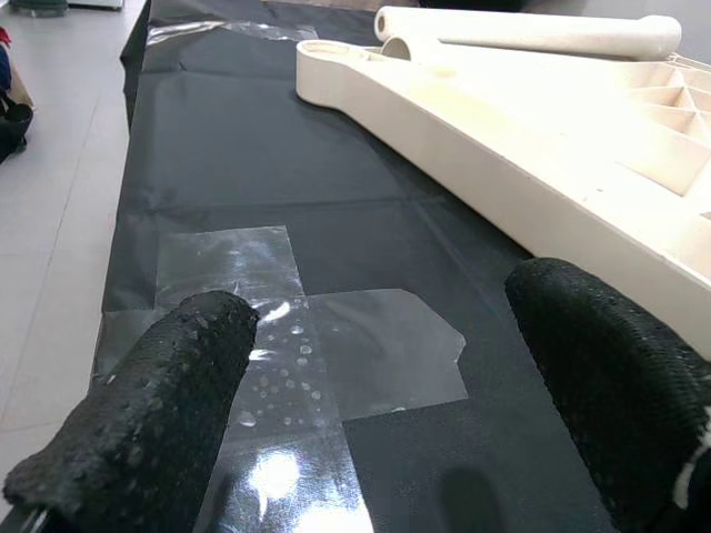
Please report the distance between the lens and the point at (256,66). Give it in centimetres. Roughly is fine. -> About 41 centimetres.
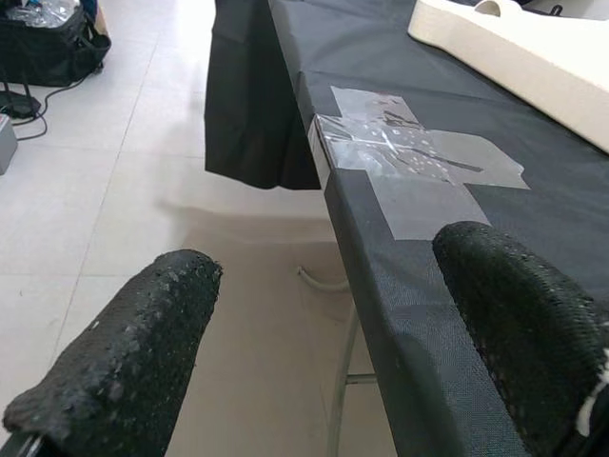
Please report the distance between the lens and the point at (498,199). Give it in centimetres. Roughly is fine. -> About 23 centimetres.
